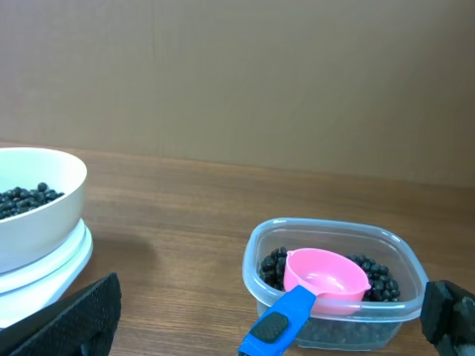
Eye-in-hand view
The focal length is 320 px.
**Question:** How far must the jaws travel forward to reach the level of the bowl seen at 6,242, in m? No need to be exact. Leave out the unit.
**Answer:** 0.14

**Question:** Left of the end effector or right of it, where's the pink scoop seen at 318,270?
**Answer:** right

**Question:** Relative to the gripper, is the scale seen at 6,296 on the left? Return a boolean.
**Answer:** true

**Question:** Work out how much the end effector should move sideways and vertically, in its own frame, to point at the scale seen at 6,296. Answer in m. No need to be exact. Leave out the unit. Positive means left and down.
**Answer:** 0.23, 0.14

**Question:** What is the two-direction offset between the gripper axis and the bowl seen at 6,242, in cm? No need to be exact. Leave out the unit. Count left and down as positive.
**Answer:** 22, 8

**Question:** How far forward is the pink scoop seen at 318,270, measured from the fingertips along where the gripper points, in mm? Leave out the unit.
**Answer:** 173

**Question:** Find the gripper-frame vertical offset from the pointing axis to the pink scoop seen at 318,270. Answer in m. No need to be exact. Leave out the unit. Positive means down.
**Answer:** 0.14

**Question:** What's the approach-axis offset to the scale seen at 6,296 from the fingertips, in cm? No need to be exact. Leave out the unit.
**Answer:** 13

